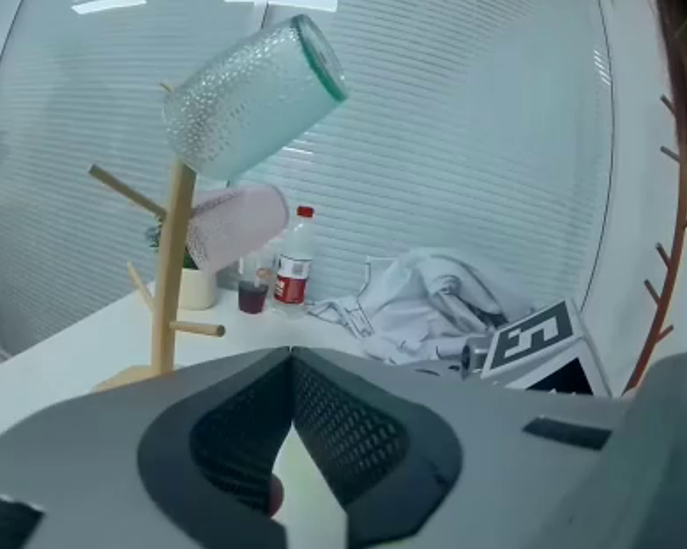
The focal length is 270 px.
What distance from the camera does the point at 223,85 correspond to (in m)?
0.105

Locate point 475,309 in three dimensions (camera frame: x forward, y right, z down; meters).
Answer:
(0.490, 0.243, 0.071)

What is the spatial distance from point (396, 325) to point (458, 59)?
25.22 inches

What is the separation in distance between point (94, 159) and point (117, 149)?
8.7 centimetres

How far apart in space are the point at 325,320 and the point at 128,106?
28.32 inches

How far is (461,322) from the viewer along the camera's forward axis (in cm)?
48.2

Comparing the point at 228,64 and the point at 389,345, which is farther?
the point at 389,345

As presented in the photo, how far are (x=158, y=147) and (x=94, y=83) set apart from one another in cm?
31.0

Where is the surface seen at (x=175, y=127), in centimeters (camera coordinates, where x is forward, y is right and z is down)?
(11.9, -9.7, -8.3)

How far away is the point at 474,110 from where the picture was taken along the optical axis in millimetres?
553

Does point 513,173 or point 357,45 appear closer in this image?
point 357,45

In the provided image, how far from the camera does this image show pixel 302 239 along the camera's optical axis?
51.0cm

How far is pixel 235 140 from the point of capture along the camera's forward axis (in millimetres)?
125

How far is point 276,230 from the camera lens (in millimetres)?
268

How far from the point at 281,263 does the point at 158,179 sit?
0.378m

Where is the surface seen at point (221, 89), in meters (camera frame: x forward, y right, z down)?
(0.106, -0.062, -0.095)

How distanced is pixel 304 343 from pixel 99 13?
1059mm

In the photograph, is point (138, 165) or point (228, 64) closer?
point (228, 64)

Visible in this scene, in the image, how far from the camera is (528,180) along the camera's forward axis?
62.1cm

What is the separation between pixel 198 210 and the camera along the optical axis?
0.640ft

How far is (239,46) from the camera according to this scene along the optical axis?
0.099m
